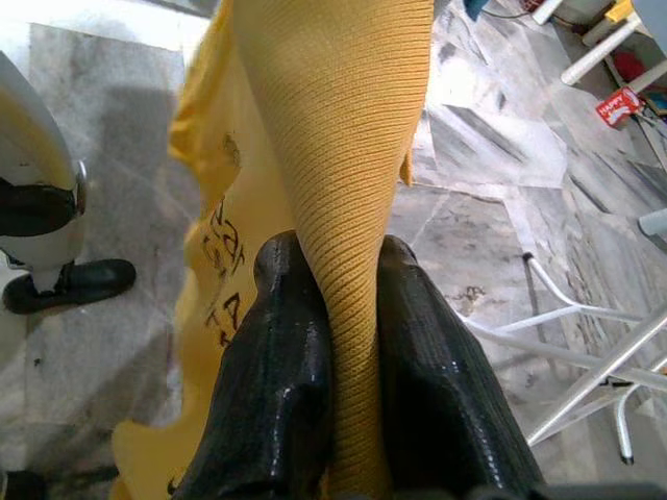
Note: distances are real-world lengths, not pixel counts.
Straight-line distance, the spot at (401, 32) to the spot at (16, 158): 41 cm.
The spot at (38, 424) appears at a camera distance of 61 cm.
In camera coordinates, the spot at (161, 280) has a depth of 77 cm.
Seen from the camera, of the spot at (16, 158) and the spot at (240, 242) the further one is the spot at (16, 158).
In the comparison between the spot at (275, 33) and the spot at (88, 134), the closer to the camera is the spot at (275, 33).
